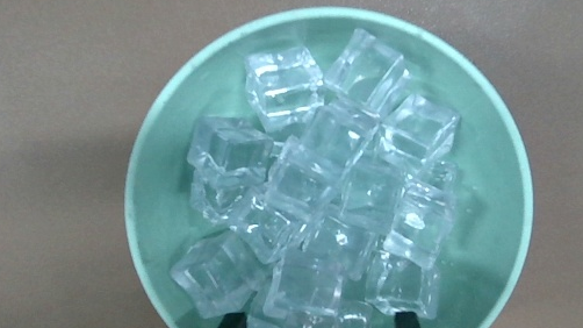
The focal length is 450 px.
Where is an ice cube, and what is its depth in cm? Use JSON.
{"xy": [283, 80], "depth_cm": 15.6}
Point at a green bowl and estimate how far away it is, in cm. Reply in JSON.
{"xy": [482, 258], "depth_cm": 16.0}
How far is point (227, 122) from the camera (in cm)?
16.1
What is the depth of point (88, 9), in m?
0.18
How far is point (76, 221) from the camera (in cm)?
20.1
